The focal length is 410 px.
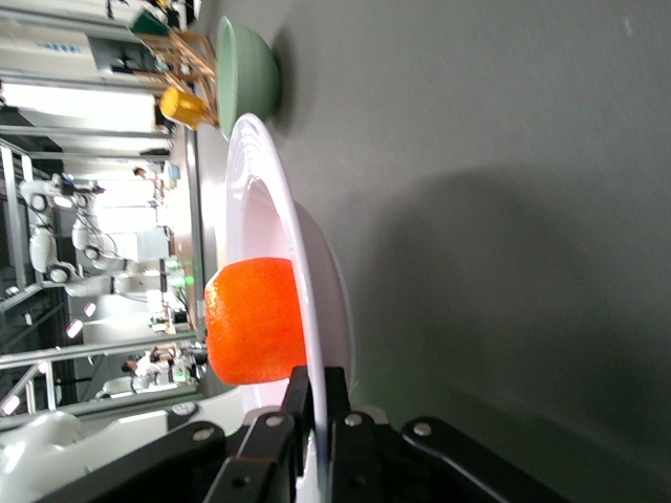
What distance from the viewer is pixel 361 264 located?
0.307 meters

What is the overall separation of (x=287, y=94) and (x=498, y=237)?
1.105 ft

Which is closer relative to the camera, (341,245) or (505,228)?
(505,228)

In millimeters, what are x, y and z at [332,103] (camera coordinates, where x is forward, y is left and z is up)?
(339, 5, 125)

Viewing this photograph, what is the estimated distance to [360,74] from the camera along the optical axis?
29.2cm

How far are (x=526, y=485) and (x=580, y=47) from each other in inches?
5.62

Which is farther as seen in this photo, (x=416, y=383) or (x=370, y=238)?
(x=370, y=238)

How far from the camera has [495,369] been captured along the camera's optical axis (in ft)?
0.618

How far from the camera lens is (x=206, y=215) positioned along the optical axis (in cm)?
123.9

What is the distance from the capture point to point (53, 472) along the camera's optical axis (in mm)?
616

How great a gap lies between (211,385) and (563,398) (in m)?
1.346

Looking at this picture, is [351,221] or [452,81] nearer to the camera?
[452,81]

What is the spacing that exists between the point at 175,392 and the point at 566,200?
147.1 cm

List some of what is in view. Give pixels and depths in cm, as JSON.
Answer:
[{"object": "orange", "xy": [257, 320], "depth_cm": 18.3}, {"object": "plate", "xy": [285, 224], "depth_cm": 14.5}]

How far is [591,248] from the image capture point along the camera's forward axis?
0.471 feet

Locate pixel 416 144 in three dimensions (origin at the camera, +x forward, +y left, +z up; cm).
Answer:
(23.5, -4.5, 6.3)

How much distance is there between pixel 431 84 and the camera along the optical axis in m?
0.220

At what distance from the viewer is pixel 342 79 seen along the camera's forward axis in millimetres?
319
